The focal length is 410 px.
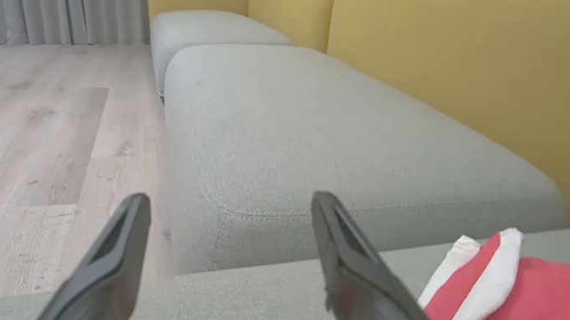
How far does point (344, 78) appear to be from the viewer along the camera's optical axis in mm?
1080

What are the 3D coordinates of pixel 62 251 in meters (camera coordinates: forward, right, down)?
(0.871, -0.510, 0.210)

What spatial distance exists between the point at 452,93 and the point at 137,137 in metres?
1.062

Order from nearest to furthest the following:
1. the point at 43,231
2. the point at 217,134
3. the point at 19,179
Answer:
1. the point at 217,134
2. the point at 43,231
3. the point at 19,179

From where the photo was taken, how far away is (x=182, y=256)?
1.739 feet

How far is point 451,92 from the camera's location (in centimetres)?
96.0

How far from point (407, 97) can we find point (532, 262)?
2.195ft

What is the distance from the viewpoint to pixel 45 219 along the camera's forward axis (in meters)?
0.966

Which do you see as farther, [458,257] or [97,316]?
[458,257]

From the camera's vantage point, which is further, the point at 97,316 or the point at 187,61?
the point at 187,61

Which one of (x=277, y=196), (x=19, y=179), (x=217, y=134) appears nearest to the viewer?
(x=277, y=196)

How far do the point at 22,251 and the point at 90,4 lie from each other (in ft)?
8.952

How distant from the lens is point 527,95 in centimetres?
78.3

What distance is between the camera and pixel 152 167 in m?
1.279

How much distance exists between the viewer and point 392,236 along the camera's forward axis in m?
0.546

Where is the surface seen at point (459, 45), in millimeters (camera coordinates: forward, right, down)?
(937, 372, -246)

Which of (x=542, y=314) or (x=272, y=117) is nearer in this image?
(x=542, y=314)

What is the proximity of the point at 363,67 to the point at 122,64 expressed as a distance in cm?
179.4

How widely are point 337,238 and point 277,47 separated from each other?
1363 mm

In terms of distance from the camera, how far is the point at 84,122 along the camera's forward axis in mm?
1577

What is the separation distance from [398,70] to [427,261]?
84.2 centimetres

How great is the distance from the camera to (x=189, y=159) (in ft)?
2.086

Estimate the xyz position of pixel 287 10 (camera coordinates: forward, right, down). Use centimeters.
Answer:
(189.2, 0.6, -68.0)
